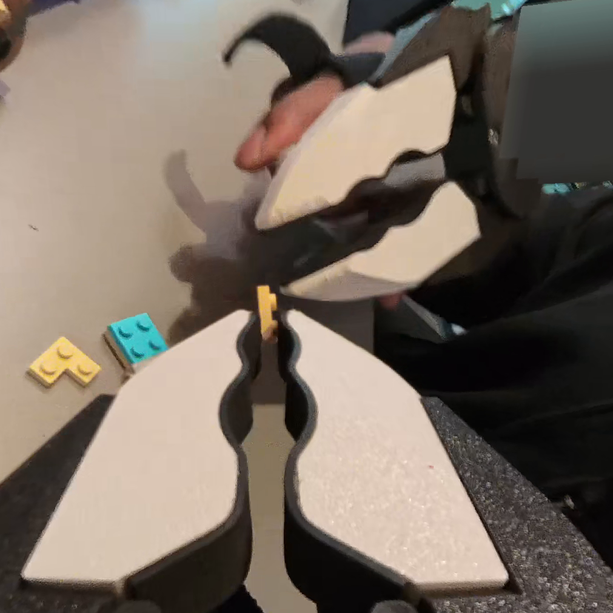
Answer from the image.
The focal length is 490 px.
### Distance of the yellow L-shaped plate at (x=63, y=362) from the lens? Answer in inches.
Depth: 5.9 inches.

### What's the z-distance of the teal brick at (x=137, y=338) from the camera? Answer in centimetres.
It's roughly 16.9 centimetres from the lens.

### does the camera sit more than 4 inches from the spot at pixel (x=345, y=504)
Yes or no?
No

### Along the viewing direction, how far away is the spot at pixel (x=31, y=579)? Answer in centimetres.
Close to 5.7 centimetres.

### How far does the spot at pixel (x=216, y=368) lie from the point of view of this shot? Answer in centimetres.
The depth is 10.0 centimetres.

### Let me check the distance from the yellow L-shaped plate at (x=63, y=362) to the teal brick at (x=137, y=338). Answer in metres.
Best guess: 0.027 metres.

